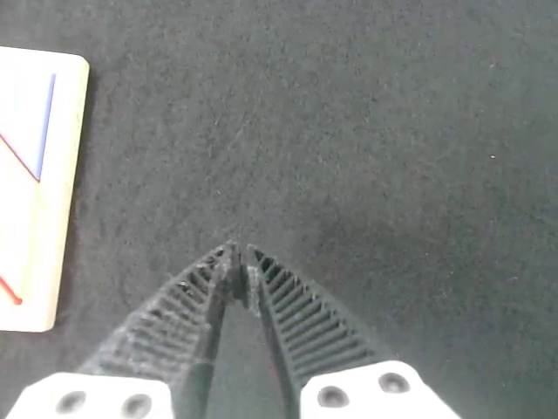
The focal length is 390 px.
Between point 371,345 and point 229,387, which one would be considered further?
point 229,387

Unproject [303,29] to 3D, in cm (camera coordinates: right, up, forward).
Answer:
(1.4, 8.4, 19.1)

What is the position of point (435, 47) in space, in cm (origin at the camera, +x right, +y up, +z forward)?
(7.9, 7.6, 19.4)

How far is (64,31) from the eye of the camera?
0.602 ft

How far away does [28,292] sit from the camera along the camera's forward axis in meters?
0.169

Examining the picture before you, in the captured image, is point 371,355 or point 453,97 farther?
point 453,97

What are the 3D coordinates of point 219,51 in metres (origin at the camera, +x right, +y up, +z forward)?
(-0.026, 0.072, 0.187)

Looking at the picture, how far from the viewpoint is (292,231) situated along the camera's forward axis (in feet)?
0.593

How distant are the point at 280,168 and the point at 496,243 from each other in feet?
0.352

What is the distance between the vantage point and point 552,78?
198 mm

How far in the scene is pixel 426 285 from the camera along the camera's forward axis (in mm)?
182

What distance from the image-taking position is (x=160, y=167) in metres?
0.180

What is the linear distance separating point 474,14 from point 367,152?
9.0cm

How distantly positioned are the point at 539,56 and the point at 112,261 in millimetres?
228

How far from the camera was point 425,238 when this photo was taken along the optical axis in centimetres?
18.4

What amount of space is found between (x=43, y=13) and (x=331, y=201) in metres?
0.160

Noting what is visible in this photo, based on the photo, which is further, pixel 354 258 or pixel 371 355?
pixel 354 258

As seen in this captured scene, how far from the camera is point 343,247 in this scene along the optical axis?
0.596ft

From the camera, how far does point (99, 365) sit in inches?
3.17

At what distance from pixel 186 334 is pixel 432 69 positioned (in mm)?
171
